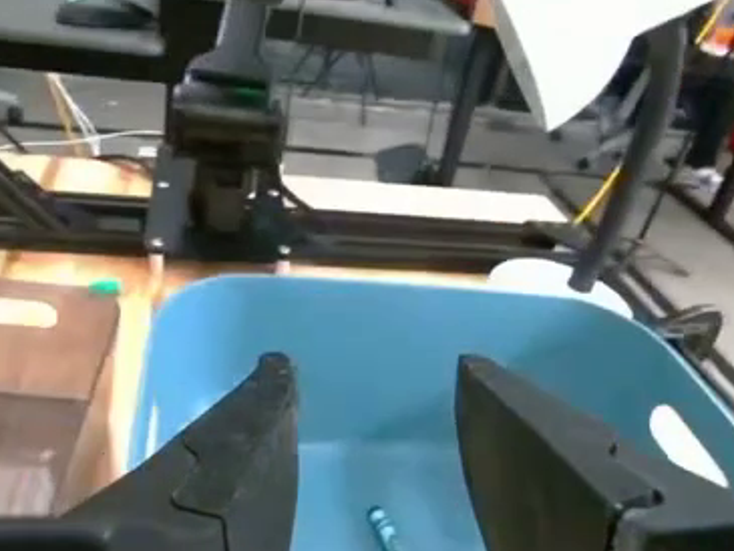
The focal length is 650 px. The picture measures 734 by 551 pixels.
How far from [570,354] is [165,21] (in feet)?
2.238

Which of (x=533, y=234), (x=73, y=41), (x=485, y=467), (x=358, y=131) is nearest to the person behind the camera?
(x=485, y=467)

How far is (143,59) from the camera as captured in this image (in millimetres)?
834

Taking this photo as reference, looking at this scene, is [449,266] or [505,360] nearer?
[505,360]

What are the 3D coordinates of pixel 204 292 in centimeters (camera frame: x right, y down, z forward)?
(-8.1, 0.8, 31.9)

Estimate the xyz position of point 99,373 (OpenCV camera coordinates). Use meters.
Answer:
(-0.172, 0.063, 0.408)

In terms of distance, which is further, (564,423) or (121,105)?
(121,105)

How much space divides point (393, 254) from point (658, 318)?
9.26 inches

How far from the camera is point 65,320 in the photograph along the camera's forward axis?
0.374 metres

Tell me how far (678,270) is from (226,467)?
9.331 feet

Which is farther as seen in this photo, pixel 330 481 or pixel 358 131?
pixel 358 131

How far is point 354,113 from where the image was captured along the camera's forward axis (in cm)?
337.8

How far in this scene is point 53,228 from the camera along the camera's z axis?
51.4cm

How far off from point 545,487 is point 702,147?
330.8 centimetres

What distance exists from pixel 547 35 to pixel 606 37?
0.042 metres

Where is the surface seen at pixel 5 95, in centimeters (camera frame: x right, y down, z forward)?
(-149.9, -74.5, 258.8)

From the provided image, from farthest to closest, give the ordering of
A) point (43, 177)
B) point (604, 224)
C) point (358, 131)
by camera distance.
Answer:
point (358, 131) → point (43, 177) → point (604, 224)

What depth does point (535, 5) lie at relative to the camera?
1.411ft

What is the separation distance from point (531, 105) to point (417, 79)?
10.180 feet

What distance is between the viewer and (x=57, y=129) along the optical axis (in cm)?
251.1

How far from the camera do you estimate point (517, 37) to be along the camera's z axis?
0.430 meters

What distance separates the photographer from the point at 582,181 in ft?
10.291

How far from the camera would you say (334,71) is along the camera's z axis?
11.327 ft
